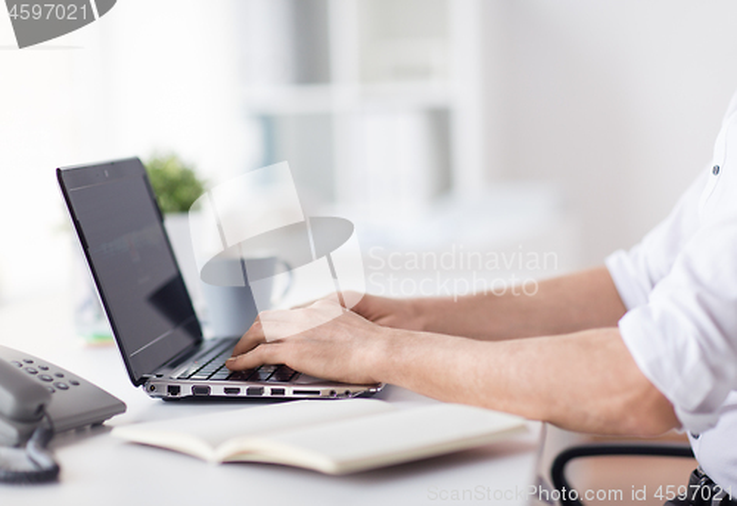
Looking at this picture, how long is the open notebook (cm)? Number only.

32.2

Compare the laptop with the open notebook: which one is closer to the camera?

open notebook

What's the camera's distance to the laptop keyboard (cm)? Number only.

102.3

